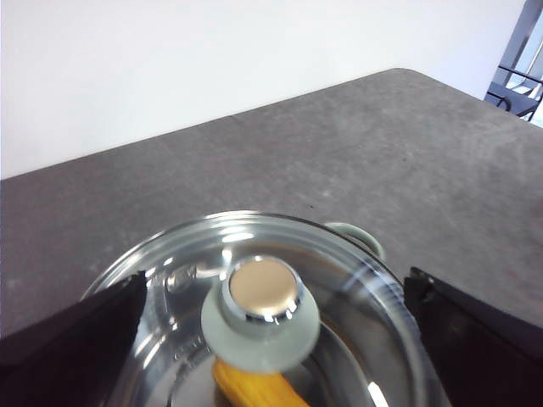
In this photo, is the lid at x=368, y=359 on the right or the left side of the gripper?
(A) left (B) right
B
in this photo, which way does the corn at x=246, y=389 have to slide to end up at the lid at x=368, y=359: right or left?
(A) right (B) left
A
